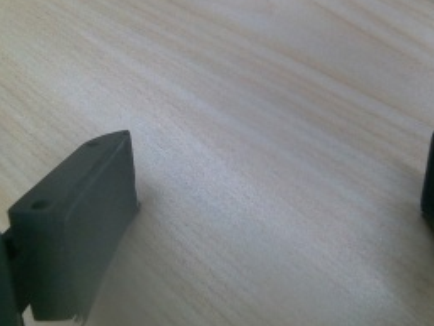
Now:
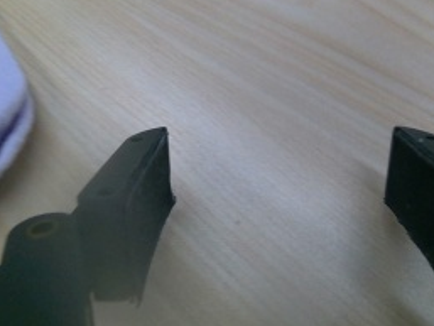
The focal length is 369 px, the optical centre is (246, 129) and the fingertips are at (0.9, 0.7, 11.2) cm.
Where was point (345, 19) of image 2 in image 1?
[306, 26]
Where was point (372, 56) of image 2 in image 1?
[336, 66]
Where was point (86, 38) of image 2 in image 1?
[22, 53]
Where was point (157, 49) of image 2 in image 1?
[101, 65]
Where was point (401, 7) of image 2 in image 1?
[366, 13]
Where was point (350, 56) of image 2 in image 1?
[312, 67]
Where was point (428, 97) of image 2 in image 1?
[397, 109]
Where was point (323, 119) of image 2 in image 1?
[282, 137]
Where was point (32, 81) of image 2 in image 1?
out of view
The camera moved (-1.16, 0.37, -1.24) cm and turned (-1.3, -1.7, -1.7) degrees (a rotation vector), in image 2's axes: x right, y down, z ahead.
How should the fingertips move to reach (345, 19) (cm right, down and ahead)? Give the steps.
Same point in image 1: (306, 26)
Lens distortion: small
With the camera's turn undone = (306, 26) rotated by (1.3, 1.7, 1.7) degrees = (321, 18)
Shift in x = 321 − 345 = -24 px
Pixels from centre = 321 − 246 = 75 px
Depth = (focal length × move right − pixels from centre × move ahead) / shift = (369 × (-1.16) − 75 × (-1.24)) / (-24) = (-428.04 − (-93)) / (-24) = -335.04 / (-24) = 14.0 cm
Right of the camera = (x − centre x) × depth / focal length = (345 − 246) × 14.0 / 369 = 3.8 cm
Down from the camera = (y − centre y) × depth / focal length = (19 − 129) × 14.0 / 369 = -4.2 cm
Offset = (right, down, depth) − fingertips = (3.8, -4.2, 14.0) − (0.9, 0.7, 11.2) = (2.9, -4.9, 2.8) cm
Is that point where the fingertips would close? no
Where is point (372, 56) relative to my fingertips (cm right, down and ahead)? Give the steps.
Same point in image 1: (336, 66)
Lens distortion: small
With the camera's turn undone = (336, 66) rotated by (1.3, 1.7, 1.7) degrees = (350, 60)
Shift in x = 350 − 372 = -22 px
Pixels from centre = 350 − 246 = 104 px
Depth = (focal length × move right − pixels from centre × move ahead) / shift = (369 × (-1.16) − 104 × (-1.24)) / (-22) = (-428.04 − (-128.96)) / (-22) = -299.08 / (-22) = 13.6 cm
Right of the camera = (x − centre x) × depth / focal length = (372 − 246) × 13.6 / 369 = 4.6 cm
Down from the camera = (y − centre y) × depth / focal length = (56 − 129) × 13.6 / 369 = -2.7 cm
Offset = (right, down, depth) − fingertips = (4.6, -2.7, 13.6) − (0.9, 0.7, 11.2) = (3.7, -3.4, 2.4) cm
Is that point where the fingertips would close? no
